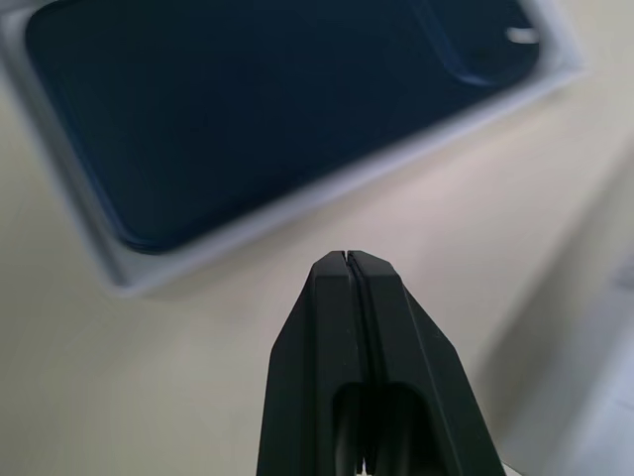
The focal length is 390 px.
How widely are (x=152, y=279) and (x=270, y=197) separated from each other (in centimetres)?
4.4

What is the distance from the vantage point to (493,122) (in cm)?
14.8

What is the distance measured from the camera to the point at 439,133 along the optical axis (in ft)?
0.472

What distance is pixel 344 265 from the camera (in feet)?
0.271

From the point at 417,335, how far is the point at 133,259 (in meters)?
0.091

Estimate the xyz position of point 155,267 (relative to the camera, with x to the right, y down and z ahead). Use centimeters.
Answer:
(-4.8, 0.9, 11.9)

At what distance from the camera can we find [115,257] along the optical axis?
119 millimetres

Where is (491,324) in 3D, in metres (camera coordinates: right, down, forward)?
(0.065, 0.031, 0.140)

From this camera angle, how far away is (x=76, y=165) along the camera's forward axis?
120 mm

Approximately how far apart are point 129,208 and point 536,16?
0.170 m

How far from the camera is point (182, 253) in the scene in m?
0.120

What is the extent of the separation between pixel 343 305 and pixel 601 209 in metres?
0.138

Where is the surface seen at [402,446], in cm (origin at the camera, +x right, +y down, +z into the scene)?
(1.4, 3.2, 6.0)

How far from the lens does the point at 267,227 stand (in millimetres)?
125

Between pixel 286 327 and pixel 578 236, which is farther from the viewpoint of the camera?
pixel 578 236

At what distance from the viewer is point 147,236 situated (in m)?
0.120

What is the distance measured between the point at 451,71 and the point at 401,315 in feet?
0.380

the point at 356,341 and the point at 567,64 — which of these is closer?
the point at 356,341

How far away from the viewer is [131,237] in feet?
0.391

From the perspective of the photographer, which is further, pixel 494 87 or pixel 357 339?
pixel 494 87

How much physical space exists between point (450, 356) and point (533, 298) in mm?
99
